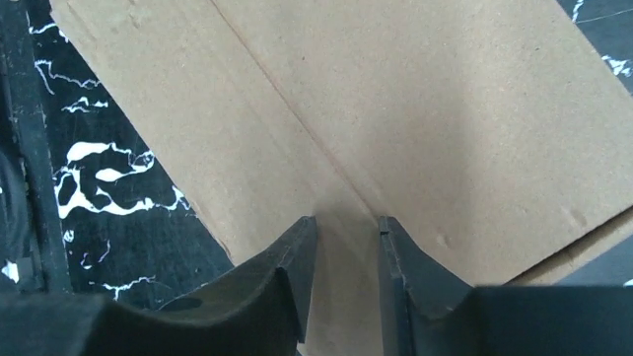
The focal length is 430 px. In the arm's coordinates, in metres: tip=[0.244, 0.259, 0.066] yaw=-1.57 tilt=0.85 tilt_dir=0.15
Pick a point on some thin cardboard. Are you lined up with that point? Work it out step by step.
Thin cardboard: at (377, 82)
Going straight down, the gripper lands at: (345, 225)
Gap right in the image ≈ 0.011 m
Gap up in the image ≈ 0.050 m
Image right, in the arm's axes = (cos(yaw), sin(yaw)) = (cos(-1.57), sin(-1.57)) = (0.001, -1.000)
Image up, in the arm's axes = (-sin(yaw), cos(yaw)) = (1.000, 0.001)
Move = gap right × image right + gap up × image up = 0.011 × (0.001, -1.000) + 0.050 × (1.000, 0.001) = (0.050, -0.011) m
Target = tip + move = (0.244, 0.259) + (0.050, -0.011) = (0.294, 0.248) m
Length of the move = √(0.050² + (-0.011)²) = 0.051 m
Lined up (within 0.02 m)? 0.051 ≥ 0.02, so no
